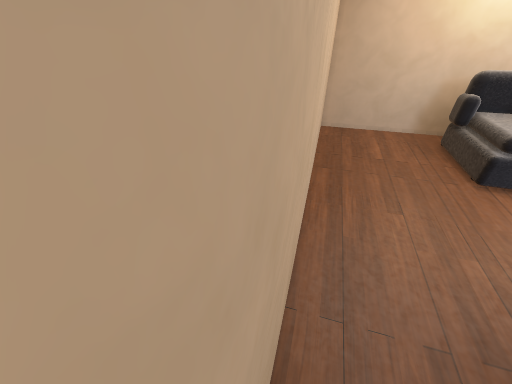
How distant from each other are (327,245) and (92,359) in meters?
1.80

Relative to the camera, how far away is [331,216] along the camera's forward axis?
2002mm

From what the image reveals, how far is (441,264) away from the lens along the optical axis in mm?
1581

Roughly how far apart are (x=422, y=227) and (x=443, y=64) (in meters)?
2.55

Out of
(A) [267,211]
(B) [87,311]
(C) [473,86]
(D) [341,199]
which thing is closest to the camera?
(B) [87,311]

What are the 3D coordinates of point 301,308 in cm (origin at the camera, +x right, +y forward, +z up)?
(26.8, 134.1, -68.7)

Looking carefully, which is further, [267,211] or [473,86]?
[473,86]

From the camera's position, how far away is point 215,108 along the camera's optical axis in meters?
0.12

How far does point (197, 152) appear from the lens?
10.5 centimetres

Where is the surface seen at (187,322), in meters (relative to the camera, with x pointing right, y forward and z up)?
(-0.037, 0.122, -0.070)

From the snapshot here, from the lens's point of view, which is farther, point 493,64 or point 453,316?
point 493,64

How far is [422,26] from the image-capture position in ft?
9.45

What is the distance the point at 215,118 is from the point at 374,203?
233.1 cm

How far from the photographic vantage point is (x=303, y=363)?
111.9 cm

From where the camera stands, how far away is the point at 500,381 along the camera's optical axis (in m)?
1.05

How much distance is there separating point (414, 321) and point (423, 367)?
22.7 centimetres

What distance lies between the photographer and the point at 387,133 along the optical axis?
11.782ft

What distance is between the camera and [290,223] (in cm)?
72.8

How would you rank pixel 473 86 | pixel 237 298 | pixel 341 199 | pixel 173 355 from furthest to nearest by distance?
pixel 473 86, pixel 341 199, pixel 237 298, pixel 173 355

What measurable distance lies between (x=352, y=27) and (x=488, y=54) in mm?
1700

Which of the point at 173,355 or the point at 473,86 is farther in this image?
the point at 473,86

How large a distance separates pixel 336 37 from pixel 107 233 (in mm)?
3987

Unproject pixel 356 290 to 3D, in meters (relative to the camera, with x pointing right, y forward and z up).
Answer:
(0.632, 1.430, -0.619)
